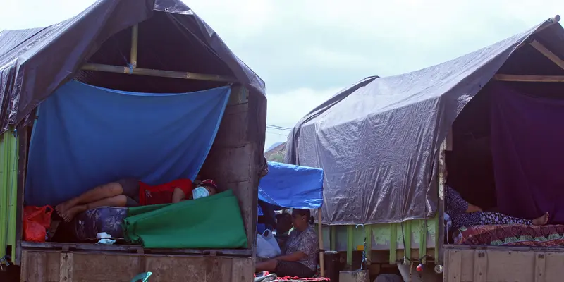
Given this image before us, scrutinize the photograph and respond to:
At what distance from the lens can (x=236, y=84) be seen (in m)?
7.71

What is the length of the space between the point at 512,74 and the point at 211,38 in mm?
4565

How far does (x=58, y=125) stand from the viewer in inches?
282

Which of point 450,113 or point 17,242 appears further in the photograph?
point 450,113

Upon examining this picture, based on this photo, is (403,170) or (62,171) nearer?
(62,171)

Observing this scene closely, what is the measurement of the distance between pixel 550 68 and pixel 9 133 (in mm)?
6559

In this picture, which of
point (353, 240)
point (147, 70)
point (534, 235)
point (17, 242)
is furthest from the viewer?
point (353, 240)

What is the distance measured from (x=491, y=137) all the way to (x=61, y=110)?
5.25m

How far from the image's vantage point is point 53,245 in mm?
6336

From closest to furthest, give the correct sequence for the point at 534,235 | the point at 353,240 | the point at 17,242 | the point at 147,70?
the point at 17,242 → the point at 147,70 → the point at 534,235 → the point at 353,240

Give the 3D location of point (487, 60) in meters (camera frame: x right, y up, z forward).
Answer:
(2.31, 0.91, 8.60)

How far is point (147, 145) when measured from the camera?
7906mm

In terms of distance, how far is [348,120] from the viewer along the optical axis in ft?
35.5

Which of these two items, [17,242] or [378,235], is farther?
[378,235]

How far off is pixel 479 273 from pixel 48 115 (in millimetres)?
4626

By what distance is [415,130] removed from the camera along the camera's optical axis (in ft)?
29.7

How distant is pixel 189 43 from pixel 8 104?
201cm

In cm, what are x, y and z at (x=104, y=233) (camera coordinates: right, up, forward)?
(-160, -83, 688)

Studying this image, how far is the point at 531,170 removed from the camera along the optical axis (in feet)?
31.9

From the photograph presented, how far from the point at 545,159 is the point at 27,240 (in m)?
6.46

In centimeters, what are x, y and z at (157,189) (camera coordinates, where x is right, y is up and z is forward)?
(-126, -50, 776)

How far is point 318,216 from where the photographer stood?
10508 mm

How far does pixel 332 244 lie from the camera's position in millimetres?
10883
